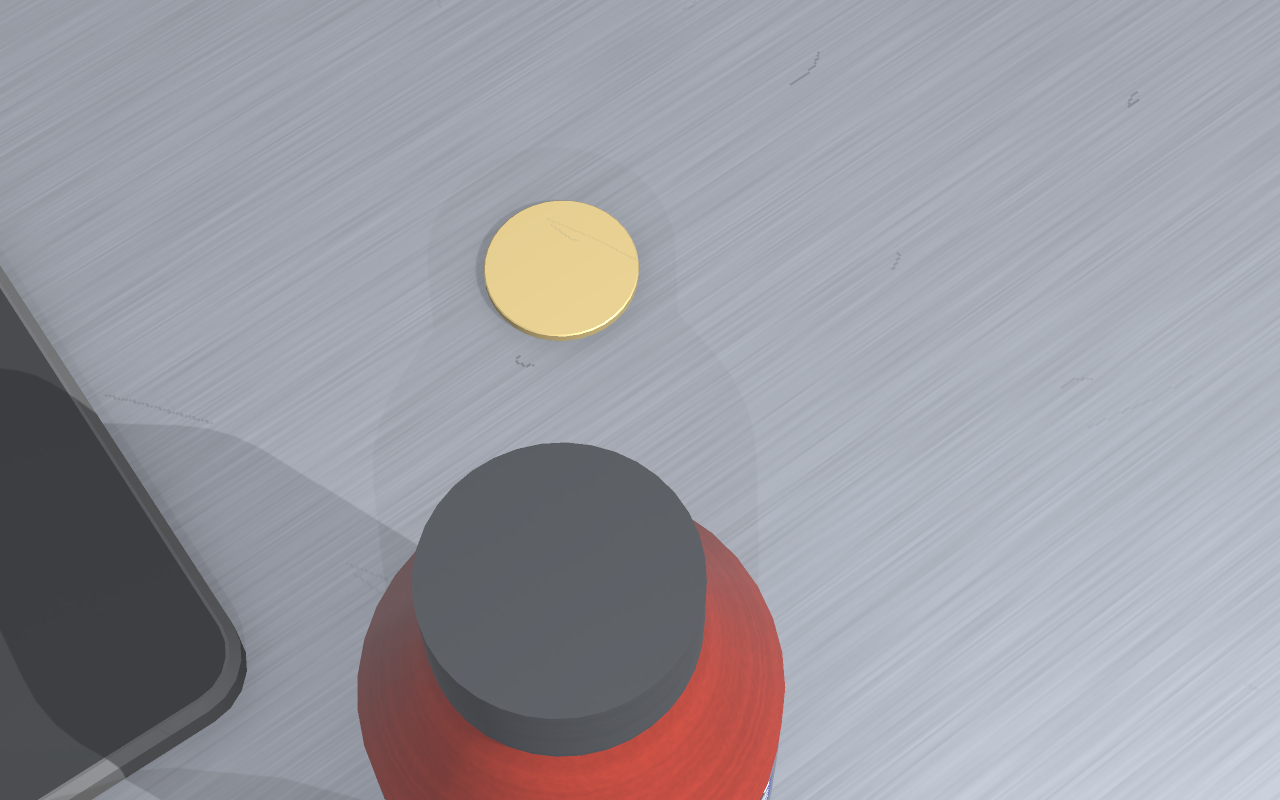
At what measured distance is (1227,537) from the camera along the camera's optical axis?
34.7 cm

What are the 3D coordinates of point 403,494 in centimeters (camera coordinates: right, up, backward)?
(-3.7, -1.5, -35.2)

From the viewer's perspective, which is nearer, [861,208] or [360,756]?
[360,756]

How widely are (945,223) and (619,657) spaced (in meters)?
0.165

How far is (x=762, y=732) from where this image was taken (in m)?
0.253

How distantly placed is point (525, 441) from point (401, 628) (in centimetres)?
10.7

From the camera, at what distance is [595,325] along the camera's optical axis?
0.362m

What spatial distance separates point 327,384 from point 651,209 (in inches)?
2.40

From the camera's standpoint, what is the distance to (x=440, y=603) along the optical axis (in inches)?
8.96

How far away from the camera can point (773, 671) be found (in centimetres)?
25.7

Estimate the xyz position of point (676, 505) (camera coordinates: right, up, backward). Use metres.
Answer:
(0.004, -0.011, -0.232)

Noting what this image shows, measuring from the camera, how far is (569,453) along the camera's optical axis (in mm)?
235

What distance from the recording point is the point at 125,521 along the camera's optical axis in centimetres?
34.1

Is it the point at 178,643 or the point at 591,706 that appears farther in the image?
the point at 178,643

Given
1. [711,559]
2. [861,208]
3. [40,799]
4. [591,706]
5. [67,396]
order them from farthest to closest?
[861,208], [67,396], [40,799], [711,559], [591,706]

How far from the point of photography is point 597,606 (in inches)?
8.95

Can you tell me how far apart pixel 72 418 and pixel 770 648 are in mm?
140
